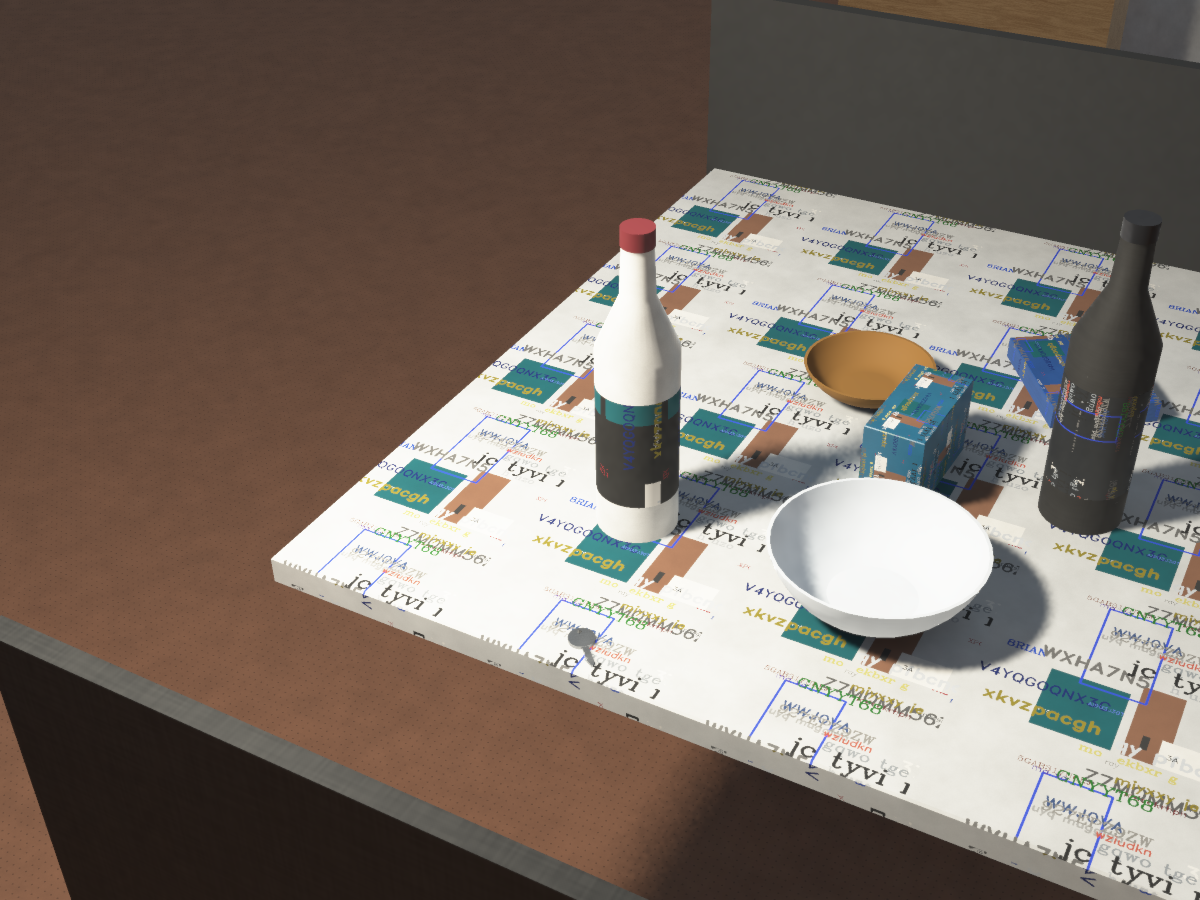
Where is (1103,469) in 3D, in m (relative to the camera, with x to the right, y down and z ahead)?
(0.445, 0.017, 1.322)

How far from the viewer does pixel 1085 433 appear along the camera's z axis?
130.7 cm

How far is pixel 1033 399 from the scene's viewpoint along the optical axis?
1545 millimetres

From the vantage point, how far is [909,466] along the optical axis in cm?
136.5

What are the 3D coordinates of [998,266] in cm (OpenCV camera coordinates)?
(47.5, -21.9, 178.2)

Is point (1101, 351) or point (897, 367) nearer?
point (1101, 351)

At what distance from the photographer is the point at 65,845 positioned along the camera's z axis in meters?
1.200

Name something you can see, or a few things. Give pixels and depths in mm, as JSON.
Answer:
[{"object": "box", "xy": [918, 429], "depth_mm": 1363}]

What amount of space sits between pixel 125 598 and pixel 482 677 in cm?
68.8

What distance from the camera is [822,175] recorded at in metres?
1.943

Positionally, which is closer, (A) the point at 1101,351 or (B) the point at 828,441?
(A) the point at 1101,351

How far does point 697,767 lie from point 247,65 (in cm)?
328.3

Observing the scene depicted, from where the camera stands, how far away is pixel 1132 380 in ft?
4.161

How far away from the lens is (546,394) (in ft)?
5.145

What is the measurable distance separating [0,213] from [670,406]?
3.190 metres

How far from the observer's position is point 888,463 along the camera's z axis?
1376 millimetres

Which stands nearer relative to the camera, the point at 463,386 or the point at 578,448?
the point at 578,448

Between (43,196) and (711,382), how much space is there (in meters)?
3.008
